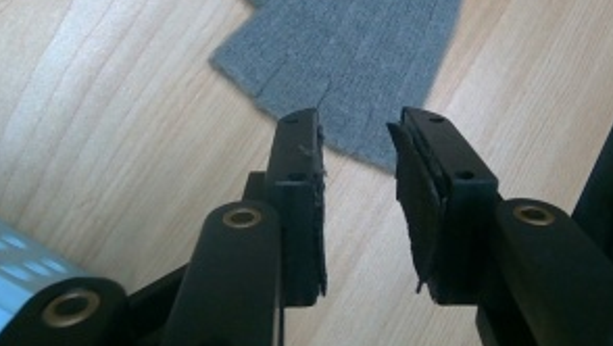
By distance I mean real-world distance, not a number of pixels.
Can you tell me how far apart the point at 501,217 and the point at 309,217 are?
0.034m

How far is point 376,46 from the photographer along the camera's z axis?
0.203 metres

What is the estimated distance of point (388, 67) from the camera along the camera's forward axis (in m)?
0.204

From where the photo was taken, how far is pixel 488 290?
81mm

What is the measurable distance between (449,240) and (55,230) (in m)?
0.154

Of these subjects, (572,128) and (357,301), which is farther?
(572,128)

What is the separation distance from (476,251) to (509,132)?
6.05 inches

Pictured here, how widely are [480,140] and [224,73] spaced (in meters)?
0.123

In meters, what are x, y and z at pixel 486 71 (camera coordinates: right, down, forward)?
(0.089, -0.050, 0.218)

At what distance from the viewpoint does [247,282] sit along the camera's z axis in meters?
0.063

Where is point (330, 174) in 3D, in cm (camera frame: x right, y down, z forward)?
(1.1, 0.0, 19.8)

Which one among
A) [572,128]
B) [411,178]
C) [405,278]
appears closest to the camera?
[411,178]

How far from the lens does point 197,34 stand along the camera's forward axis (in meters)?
0.194

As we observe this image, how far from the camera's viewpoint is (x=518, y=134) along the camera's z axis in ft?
0.712

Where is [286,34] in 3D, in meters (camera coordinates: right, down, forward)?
(-0.008, -0.061, 0.197)

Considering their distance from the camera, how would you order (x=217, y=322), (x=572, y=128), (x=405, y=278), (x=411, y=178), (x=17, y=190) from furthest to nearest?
(x=572, y=128), (x=405, y=278), (x=17, y=190), (x=411, y=178), (x=217, y=322)

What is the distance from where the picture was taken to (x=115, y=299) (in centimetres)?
6.3

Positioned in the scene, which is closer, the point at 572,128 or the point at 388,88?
the point at 388,88

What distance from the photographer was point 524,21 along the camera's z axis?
0.736 ft

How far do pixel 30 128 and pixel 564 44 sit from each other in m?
0.251

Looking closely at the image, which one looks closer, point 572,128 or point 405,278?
point 405,278

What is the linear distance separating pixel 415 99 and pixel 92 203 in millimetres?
143

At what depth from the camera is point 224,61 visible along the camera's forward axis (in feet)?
0.629
